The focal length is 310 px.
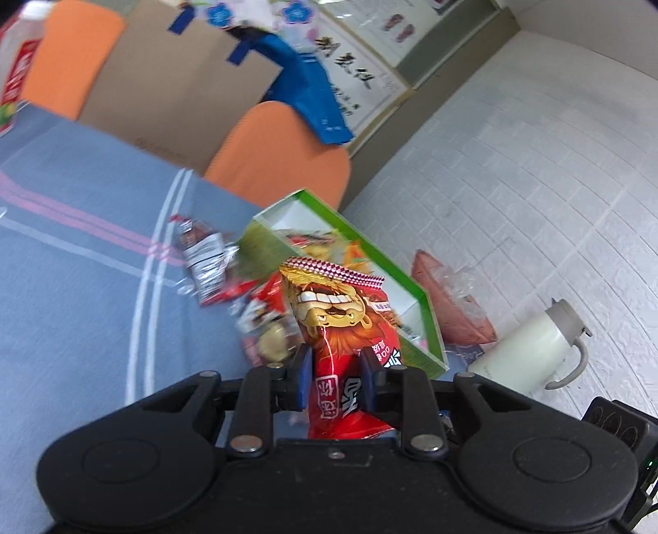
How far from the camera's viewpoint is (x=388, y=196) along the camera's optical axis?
3.492 ft

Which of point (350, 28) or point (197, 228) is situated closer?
point (197, 228)

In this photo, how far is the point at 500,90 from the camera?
80.3cm

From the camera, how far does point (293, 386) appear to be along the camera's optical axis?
9.8 centimetres

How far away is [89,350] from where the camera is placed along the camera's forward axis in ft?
0.47

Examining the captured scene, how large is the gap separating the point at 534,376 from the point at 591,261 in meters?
0.30

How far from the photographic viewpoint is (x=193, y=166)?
683mm

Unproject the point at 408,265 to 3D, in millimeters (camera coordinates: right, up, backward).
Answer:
(216, 50, -912)

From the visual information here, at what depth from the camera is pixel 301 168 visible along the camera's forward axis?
2.320 feet

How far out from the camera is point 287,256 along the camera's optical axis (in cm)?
29.3

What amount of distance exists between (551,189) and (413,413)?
814 millimetres

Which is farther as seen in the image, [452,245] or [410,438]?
[452,245]

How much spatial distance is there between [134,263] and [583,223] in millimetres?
834

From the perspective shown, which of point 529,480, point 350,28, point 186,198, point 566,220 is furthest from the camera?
point 350,28

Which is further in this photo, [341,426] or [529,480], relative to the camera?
[341,426]

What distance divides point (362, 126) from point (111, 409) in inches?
43.80

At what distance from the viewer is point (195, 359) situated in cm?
20.4

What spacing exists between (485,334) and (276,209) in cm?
43.7

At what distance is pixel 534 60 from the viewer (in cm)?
70.6

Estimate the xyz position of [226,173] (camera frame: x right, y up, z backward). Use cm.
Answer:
(-24.4, 23.7, -61.5)

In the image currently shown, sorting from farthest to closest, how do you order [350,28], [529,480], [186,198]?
[350,28], [186,198], [529,480]

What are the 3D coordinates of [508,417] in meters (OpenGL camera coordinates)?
(0.044, -0.035, -0.064)

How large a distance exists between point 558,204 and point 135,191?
851 mm
